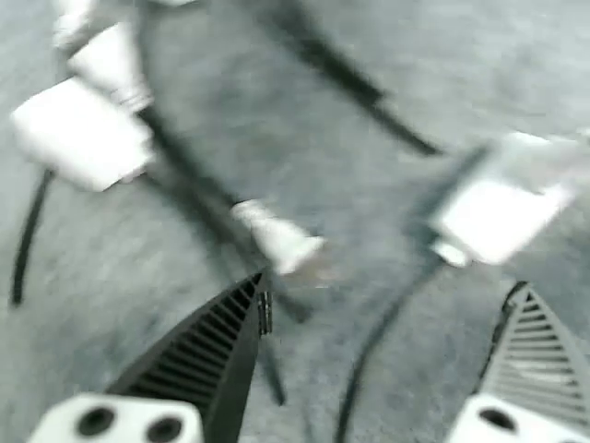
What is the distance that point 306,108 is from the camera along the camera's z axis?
0.635 ft

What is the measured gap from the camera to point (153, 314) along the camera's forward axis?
202 mm

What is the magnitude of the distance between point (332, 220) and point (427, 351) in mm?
71

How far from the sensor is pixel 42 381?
8.27 inches

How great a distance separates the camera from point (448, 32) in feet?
0.608

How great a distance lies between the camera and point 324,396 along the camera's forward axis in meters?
0.191

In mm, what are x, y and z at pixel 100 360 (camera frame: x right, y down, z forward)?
(-96, 68, 206)

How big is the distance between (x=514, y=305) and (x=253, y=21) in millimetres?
166

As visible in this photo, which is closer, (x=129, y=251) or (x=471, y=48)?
(x=471, y=48)

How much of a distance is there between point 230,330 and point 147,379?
0.023 m

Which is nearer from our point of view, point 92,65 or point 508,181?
point 508,181

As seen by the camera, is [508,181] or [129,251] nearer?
[508,181]

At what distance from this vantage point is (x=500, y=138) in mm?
181

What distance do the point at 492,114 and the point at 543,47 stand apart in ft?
0.117

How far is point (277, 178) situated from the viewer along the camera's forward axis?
19.4 cm

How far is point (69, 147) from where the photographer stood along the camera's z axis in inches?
7.45

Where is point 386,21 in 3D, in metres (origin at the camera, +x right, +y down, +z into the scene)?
(0.042, -0.090, 0.189)

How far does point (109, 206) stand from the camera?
0.207m

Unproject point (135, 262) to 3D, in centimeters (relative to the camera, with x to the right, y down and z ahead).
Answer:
(-7.8, 2.0, 20.4)
